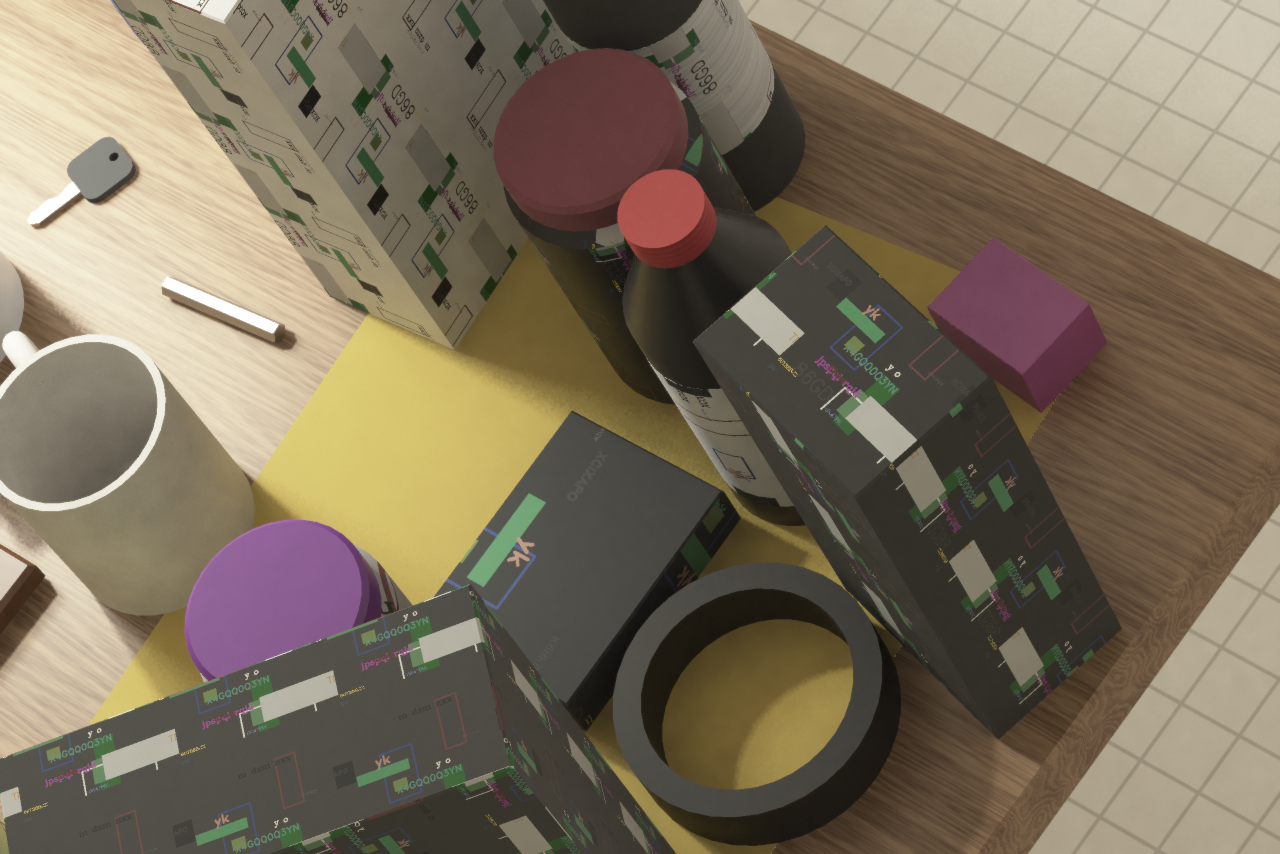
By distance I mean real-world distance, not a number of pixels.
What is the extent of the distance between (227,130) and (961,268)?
0.267 metres

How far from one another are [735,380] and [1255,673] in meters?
1.167

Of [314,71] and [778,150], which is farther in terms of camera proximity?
[778,150]

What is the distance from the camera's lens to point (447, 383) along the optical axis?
5.711ft

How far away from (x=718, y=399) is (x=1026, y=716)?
0.150 metres

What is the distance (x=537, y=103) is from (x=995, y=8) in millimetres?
1292

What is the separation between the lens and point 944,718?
5.275ft

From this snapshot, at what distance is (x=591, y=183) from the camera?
1.592 metres

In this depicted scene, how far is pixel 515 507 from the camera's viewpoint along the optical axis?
66.05 inches

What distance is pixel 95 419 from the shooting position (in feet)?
5.704

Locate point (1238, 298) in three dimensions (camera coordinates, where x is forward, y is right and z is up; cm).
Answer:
(165.1, 21.0, 4.5)

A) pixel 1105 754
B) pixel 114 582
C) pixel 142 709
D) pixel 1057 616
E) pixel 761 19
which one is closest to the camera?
pixel 142 709

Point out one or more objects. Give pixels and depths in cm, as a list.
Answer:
- block (1018, 324): 164.1 cm
- key (90, 178): 183.8 cm

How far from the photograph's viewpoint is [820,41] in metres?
2.905

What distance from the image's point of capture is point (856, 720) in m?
1.590

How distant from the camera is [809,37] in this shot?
2909mm

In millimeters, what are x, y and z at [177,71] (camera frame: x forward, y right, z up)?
(1638, -161, 123)

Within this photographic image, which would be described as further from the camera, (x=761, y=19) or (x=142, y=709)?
(x=761, y=19)
